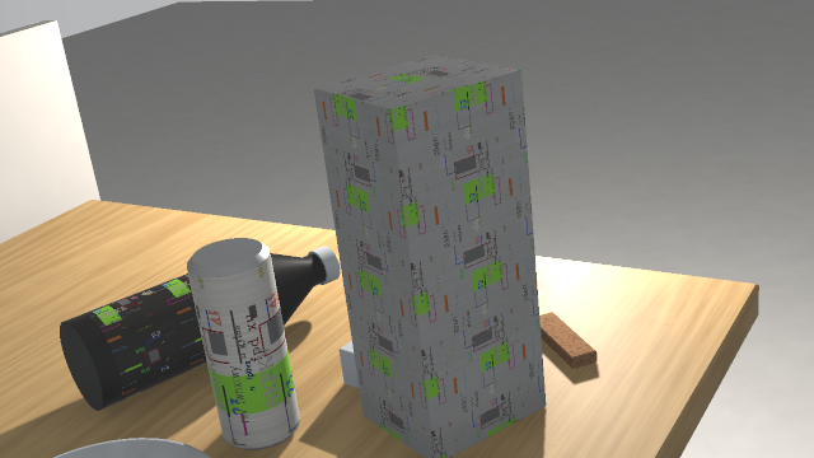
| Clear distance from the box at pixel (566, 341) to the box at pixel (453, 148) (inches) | 1.8 |
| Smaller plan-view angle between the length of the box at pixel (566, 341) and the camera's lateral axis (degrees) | 71 |
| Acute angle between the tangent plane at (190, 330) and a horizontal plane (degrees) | 74 |
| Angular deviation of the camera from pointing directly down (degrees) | 68 |
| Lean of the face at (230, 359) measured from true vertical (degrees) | 0 |
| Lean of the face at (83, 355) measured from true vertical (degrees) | 1 |
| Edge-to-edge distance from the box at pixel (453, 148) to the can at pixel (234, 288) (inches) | 1.7 |
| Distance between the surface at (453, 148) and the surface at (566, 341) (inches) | 8.9 |
